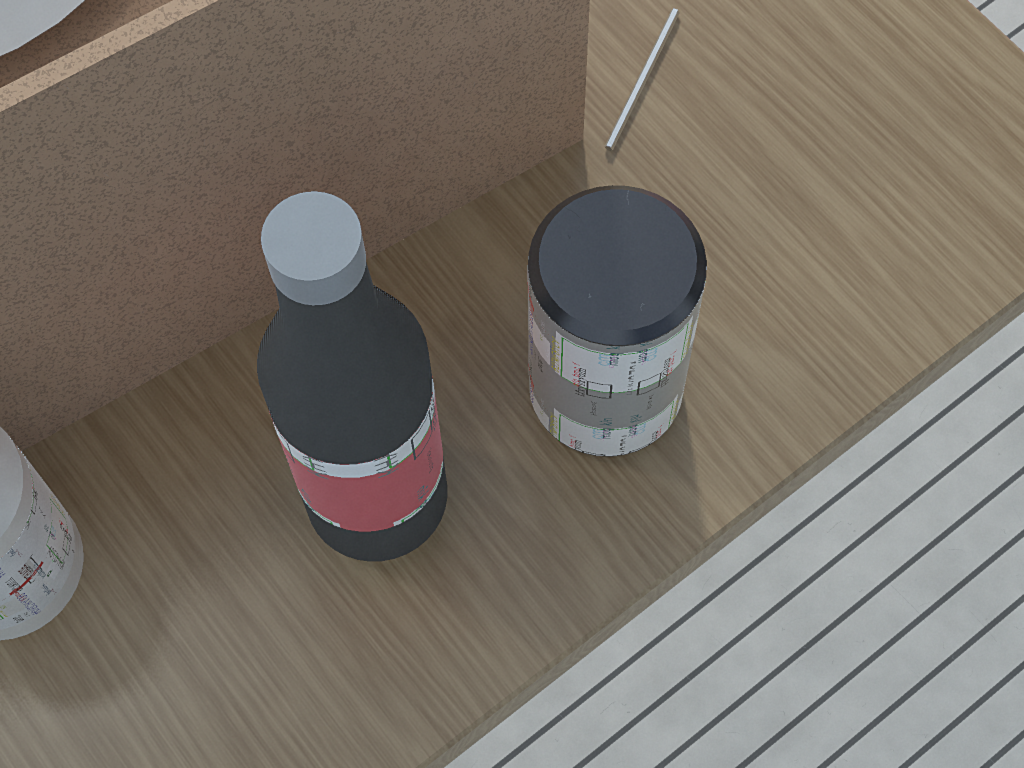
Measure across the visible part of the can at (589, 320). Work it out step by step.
Physical span ≈ 6.4 cm
Edges: (528, 320), (697, 320)
Span in pixels = 697 - 528 = 169 px
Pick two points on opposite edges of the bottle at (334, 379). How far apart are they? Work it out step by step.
Physical span ≈ 5.8 cm
Edges: (267, 404), (427, 347)
Span in pixels = √((427 - 267)² + (404 - 347)²) = 170 px
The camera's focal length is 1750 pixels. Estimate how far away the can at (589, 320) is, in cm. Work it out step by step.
Distance = focal length · physical span / span in pixels = 1750 · 6.4 / 169 = 66.3 cm
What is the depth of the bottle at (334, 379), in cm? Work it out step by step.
Distance = focal length · physical span / span in pixels = 1750 · 5.8 / 170 = 59.7 cm
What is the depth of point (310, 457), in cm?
62.0
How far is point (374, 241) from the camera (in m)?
0.77
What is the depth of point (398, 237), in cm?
77.9
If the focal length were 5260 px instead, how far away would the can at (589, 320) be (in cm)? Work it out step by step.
Distance = focal length · physical span / span in pixels = 5260 · 6.4 / 169 = 199.2 cm
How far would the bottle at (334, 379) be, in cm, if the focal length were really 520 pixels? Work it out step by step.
Distance = focal length · physical span / span in pixels = 520 · 5.8 / 170 = 17.7 cm
